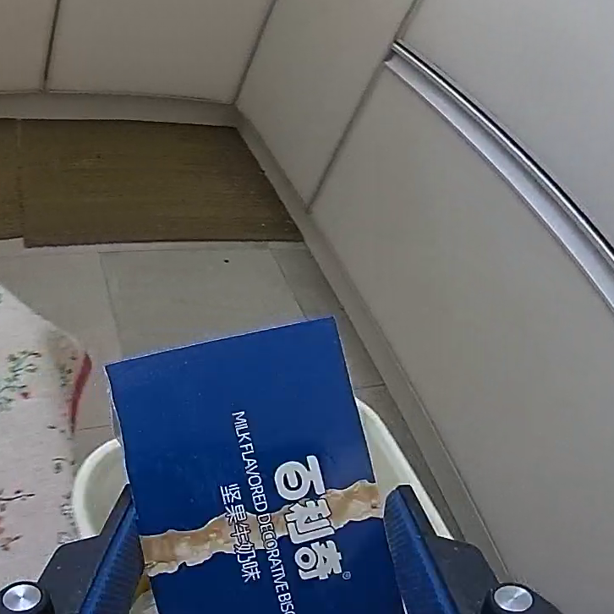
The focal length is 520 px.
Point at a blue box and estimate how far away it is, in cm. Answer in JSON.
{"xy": [260, 506], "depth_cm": 10.4}
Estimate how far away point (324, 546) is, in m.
0.10
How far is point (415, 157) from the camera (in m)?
0.61
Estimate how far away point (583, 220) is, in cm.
42.1
